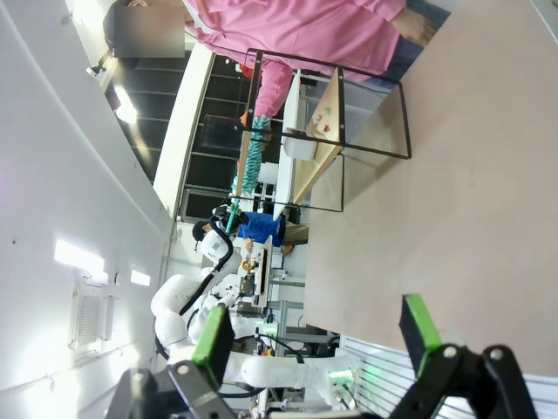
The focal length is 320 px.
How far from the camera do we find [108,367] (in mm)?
3064

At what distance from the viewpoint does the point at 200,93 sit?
14.691 feet

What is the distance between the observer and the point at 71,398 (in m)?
2.184

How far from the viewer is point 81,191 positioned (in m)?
2.449

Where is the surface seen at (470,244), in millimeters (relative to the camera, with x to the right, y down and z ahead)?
(263, 36, 364)

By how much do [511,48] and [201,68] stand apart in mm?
4888

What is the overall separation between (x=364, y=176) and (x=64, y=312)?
2.675 meters

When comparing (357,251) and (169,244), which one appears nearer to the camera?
(357,251)

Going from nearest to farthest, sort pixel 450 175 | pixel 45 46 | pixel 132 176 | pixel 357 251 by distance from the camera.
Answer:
pixel 450 175 < pixel 357 251 < pixel 45 46 < pixel 132 176

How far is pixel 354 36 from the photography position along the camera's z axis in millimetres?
617

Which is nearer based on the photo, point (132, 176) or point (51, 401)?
point (51, 401)

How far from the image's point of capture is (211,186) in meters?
4.771

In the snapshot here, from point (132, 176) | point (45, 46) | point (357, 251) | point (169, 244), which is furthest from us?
point (169, 244)

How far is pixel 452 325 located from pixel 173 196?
446.9cm

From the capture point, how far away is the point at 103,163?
276.1cm

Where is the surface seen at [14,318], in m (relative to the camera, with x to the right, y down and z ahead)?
(-1.756, 0.681, 1.556)

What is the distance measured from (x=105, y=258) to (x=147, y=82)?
281.6cm

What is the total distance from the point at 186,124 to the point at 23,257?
3.235 meters

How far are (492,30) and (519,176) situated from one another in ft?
0.710

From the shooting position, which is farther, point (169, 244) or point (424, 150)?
point (169, 244)

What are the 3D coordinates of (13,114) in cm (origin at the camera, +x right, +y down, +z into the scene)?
(-158.2, -62.9, 138.9)

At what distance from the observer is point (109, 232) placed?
3106mm

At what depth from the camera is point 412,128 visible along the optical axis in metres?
0.553
